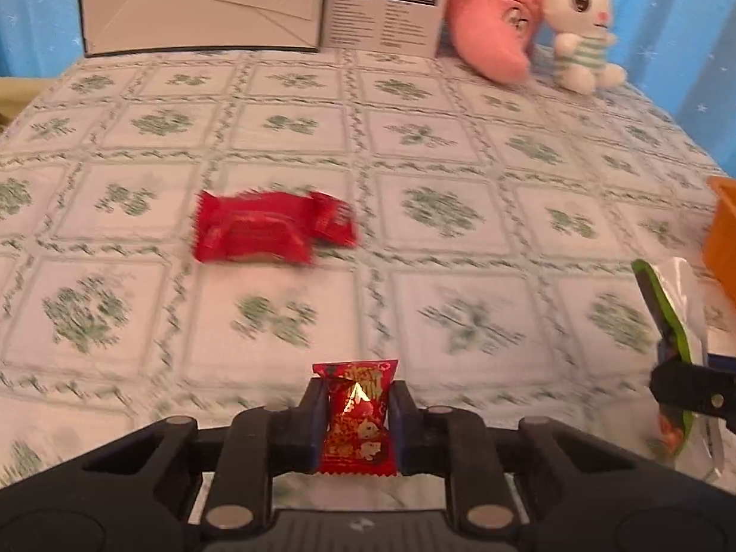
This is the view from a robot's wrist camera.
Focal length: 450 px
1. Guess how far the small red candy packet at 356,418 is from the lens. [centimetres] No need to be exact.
13
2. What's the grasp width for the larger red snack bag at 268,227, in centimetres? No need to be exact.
3
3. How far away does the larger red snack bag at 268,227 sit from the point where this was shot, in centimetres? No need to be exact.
22
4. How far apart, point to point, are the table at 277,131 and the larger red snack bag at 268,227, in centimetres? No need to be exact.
13
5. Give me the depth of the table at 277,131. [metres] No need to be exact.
0.32
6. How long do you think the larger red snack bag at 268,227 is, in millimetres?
60
